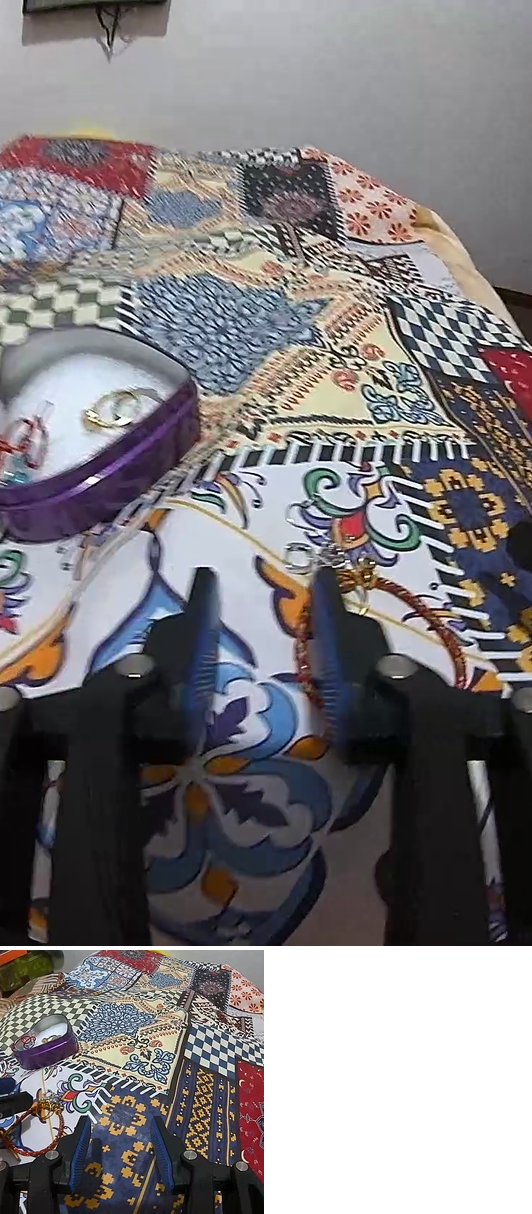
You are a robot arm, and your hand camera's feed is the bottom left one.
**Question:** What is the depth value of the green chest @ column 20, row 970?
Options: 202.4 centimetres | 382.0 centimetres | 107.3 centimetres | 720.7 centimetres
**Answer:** 107.3 centimetres

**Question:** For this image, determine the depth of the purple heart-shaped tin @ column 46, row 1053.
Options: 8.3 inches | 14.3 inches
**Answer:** 8.3 inches

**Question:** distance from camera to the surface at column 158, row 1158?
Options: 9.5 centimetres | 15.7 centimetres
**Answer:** 9.5 centimetres

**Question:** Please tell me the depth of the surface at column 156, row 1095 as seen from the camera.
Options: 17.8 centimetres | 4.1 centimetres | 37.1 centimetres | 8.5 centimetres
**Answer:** 17.8 centimetres

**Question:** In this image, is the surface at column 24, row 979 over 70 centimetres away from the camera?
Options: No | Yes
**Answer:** Yes

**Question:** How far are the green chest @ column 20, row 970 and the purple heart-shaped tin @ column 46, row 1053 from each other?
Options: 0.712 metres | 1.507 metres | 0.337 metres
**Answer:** 1.507 metres

